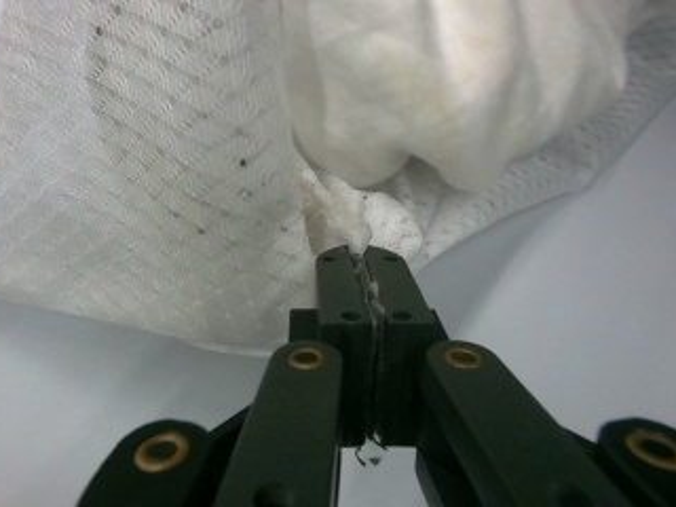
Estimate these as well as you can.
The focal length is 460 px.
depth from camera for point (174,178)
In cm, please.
Around 9.1 centimetres
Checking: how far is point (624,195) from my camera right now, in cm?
Around 19.6 centimetres
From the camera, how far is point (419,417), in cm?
Around 7.7 centimetres
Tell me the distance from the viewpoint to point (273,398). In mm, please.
Around 62 millimetres
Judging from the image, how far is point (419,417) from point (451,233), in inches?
Around 4.3 inches
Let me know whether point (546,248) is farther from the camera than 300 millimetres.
No
